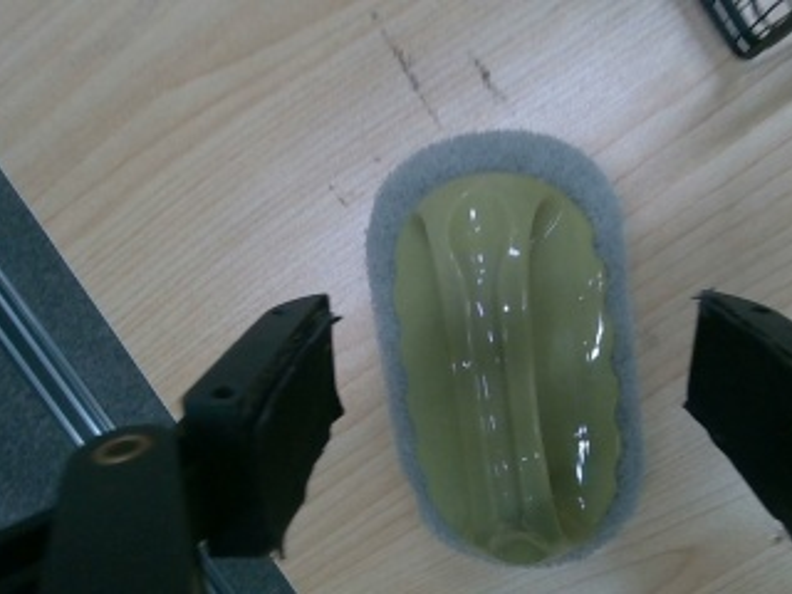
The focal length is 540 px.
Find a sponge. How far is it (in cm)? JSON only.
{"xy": [496, 246], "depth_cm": 14.1}
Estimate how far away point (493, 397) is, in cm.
14.6
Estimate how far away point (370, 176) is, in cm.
18.5
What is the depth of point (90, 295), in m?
0.204
